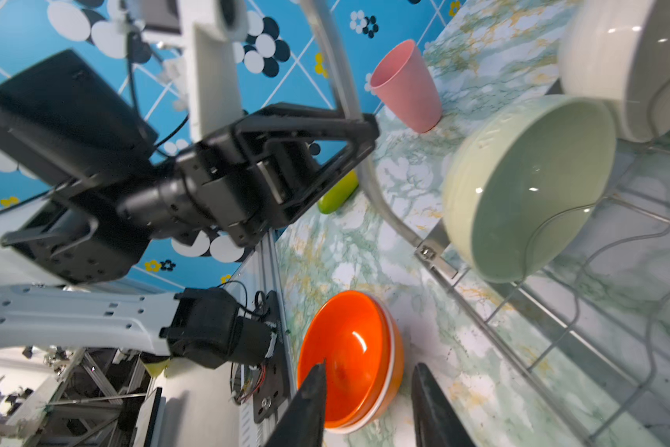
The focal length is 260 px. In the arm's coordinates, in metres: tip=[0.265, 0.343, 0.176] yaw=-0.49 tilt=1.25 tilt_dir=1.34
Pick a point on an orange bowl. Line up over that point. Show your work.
Orange bowl: pixel (347, 337)
Where the gripper would land: (499, 423)
Error right in the image ≈ -0.127 m
Error up in the image ≈ 0.079 m
Image right, in the arm's axes = (cos(yaw), sin(yaw)) = (cos(-0.49), sin(-0.49)) = (0.882, -0.471)
Image up, in the arm's axes = (-sin(yaw), cos(yaw)) = (0.471, 0.882)
Move = error right · image right + error up · image up = -0.127 · (0.882, -0.471) + 0.079 · (0.471, 0.882) = (-0.075, 0.129) m
Target = tip + move = (0.265, 0.343) + (-0.075, 0.129) = (0.190, 0.472) m
Length of the move = √((-0.075)² + 0.129²) = 0.149 m
Lined up before moving (within 0.02 m)? 0.149 ≥ 0.02, so no
